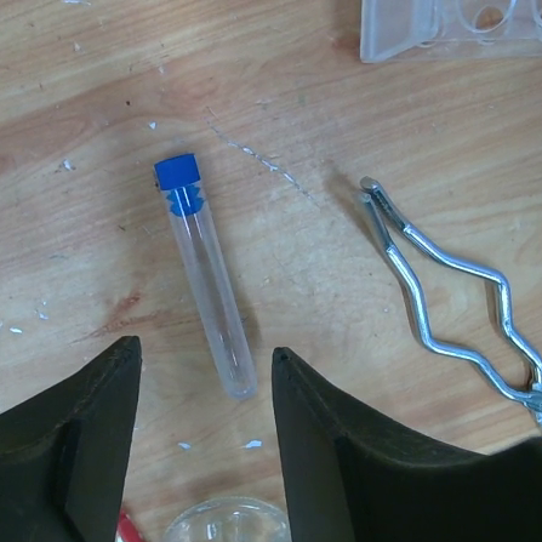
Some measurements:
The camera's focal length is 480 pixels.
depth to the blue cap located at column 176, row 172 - 14.0 centimetres
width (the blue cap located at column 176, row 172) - 1.2 centimetres
